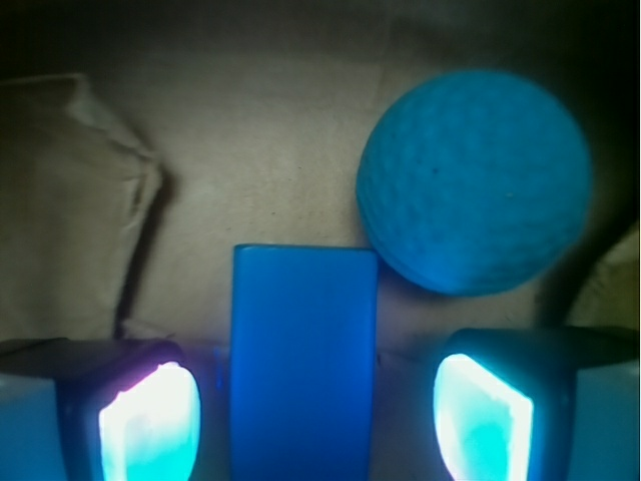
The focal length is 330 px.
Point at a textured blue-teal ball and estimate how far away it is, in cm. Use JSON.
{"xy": [473, 180], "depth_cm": 5.0}
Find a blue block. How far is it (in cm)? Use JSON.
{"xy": [302, 351], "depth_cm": 6.5}
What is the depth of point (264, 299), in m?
0.064
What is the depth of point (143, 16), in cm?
7.4
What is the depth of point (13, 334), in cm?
7.3
